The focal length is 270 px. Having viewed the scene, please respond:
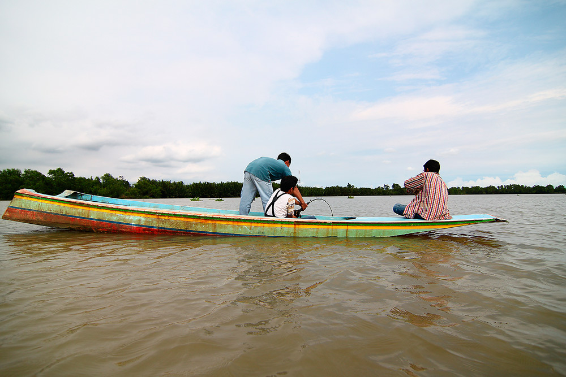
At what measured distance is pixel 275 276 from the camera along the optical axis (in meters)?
3.09

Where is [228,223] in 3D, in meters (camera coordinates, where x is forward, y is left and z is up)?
(5.75, 1.13, -0.73)

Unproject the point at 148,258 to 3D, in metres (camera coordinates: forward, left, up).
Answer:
(3.96, 1.95, -1.01)

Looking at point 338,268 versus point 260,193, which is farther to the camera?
point 260,193

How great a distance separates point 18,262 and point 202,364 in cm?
382

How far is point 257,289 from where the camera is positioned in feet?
8.75

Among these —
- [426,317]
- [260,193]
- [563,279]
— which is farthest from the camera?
[260,193]

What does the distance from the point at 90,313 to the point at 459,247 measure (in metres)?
5.46

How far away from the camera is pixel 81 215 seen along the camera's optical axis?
242 inches

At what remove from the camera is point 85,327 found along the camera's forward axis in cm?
190

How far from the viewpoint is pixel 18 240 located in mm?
5543

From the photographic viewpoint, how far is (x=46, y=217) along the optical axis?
20.3 ft

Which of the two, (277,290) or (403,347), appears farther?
(277,290)

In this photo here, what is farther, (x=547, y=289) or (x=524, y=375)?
(x=547, y=289)

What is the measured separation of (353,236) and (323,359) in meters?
4.40

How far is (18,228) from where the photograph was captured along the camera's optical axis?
766 cm

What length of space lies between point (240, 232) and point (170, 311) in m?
3.57

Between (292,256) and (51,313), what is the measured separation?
275 centimetres

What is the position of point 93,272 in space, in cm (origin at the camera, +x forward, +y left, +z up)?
(322, 222, -99)

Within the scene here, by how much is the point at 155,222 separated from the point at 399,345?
5558 millimetres

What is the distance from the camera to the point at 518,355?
161 centimetres

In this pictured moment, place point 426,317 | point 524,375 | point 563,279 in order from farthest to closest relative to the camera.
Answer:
point 563,279 > point 426,317 > point 524,375

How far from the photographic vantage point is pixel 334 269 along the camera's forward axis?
3408mm
